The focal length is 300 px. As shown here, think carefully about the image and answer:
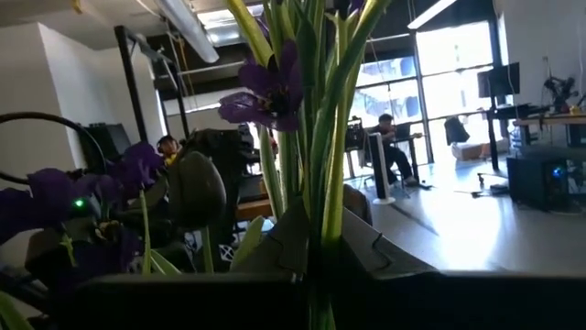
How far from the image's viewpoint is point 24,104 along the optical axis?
11.081 ft

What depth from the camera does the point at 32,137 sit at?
341.7 cm

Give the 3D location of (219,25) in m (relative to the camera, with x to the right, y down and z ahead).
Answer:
(-0.909, -1.728, 3.740)

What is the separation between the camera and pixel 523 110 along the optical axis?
318.2 cm

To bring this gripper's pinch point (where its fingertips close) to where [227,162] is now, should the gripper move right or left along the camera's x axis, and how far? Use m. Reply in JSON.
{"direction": "left", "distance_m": 0.133}

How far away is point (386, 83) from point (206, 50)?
261.4cm

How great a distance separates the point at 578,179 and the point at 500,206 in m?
0.64

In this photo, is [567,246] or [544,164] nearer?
[567,246]

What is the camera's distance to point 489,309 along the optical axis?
35 mm

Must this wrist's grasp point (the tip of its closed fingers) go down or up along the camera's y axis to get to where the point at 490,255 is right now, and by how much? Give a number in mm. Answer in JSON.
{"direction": "down", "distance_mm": 669}

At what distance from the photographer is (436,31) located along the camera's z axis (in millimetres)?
4348

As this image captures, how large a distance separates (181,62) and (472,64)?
4271 mm

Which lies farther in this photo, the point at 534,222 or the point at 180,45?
the point at 180,45

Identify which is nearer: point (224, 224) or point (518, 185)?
point (224, 224)

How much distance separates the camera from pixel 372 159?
3.75 metres

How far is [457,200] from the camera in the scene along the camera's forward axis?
3348 millimetres

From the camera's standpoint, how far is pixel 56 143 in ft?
11.31

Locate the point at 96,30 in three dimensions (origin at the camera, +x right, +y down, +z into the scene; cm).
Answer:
(-257.0, -173.3, 388.5)

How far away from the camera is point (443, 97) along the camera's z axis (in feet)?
14.40

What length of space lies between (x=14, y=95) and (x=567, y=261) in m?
5.37

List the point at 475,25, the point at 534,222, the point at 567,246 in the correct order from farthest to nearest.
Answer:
the point at 475,25, the point at 534,222, the point at 567,246

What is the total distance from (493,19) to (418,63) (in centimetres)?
120.3

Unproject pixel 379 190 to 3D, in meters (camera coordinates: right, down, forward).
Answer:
(1.115, 0.354, 3.756)

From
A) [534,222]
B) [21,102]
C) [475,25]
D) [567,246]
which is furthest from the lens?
[475,25]

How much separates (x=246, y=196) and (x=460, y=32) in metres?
4.36

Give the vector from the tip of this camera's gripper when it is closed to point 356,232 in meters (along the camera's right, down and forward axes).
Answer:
(0.006, 0.000, -0.033)

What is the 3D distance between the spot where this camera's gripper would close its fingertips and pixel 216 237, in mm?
434
